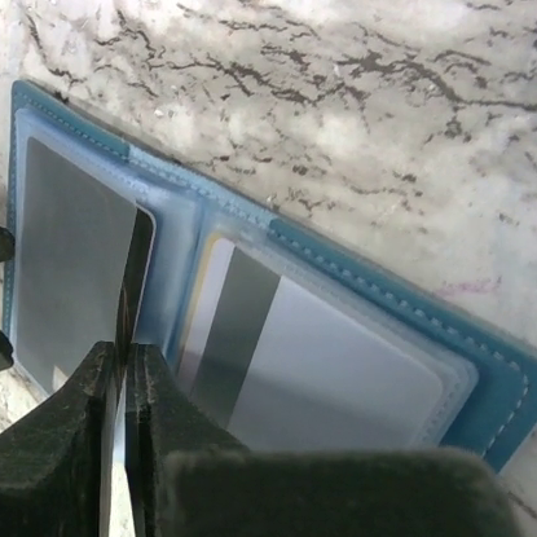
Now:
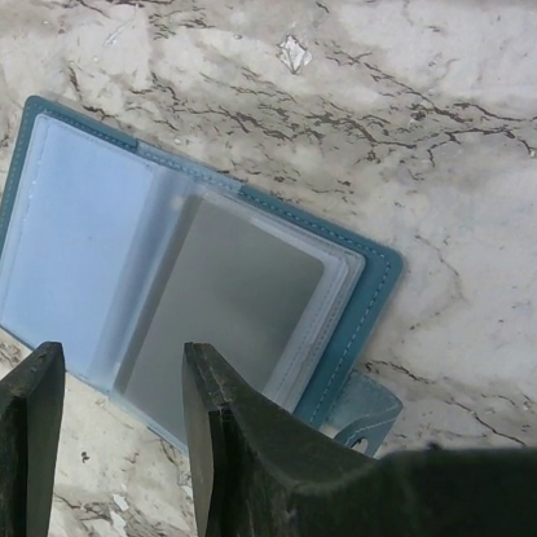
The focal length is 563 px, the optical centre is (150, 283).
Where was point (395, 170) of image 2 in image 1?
[500, 154]
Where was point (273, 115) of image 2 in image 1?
[285, 64]
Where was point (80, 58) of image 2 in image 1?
[38, 1]
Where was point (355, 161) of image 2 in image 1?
[423, 138]
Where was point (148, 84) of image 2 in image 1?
[115, 30]
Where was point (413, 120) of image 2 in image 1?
out of view
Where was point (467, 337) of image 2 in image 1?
out of view
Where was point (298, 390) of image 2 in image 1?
hidden
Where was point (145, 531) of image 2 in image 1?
out of view
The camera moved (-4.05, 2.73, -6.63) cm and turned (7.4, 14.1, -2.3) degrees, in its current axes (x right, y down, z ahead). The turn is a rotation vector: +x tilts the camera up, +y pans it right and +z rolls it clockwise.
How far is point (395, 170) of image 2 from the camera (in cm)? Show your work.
Same point in image 1: (500, 154)
Lens distortion: small
With the camera's turn undone = (500, 154) rotated by (-7.4, -14.1, 2.3) degrees = (329, 248)
Disparity in y = 248 − 170 = 78 px
Pixels from centre = 248 − 283 = -35 px
Depth = (focal length × move down − pixels from centre × move ahead) / disparity = (563 × 2.73 − (-35) × (-6.63)) / 78 = (1536.99 − 232.05) / 78 = 1304.94 / 78 = 16.7 cm
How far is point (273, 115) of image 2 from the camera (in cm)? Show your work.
Same point in image 1: (285, 64)
Lens distortion: small
With the camera's turn undone = (285, 64) rotated by (-7.4, -14.1, 2.3) degrees = (148, 152)
Disparity in x = 148 − 273 = -125 px
Pixels from centre = 148 − 150 = -2 px
Depth = (focal length × move right − pixels from centre × move ahead) / disparity = (563 × (-4.05) − (-2) × (-6.63)) / (-125) = (-2280.15 − 13.26) / (-125) = -2293.41 / (-125) = 18.3 cm
